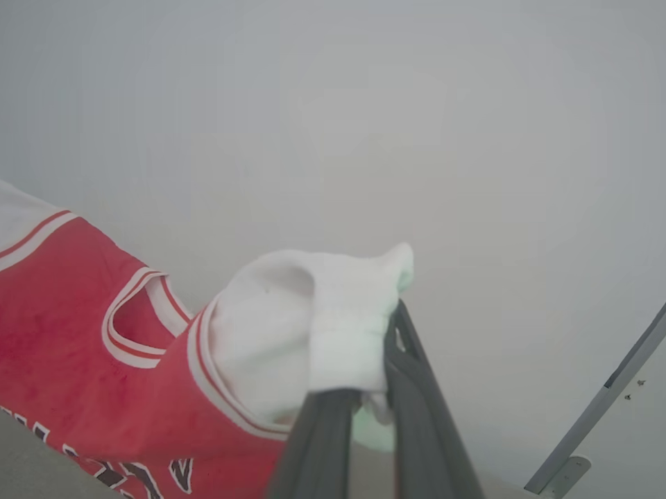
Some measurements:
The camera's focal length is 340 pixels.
Of the surface at <178, 260> and the surface at <215, 156>, the one with the larger depth is the surface at <178, 260>.
Of the surface at <410, 214> and the surface at <5, 25>, the one with the larger depth is the surface at <5, 25>.
The estimated depth of the surface at <478, 381> from the camera is 56.8 cm.
The surface at <484, 358> is at a depth of 54.6 cm.
The photo places the surface at <311, 228> at a depth of 56.9 cm.
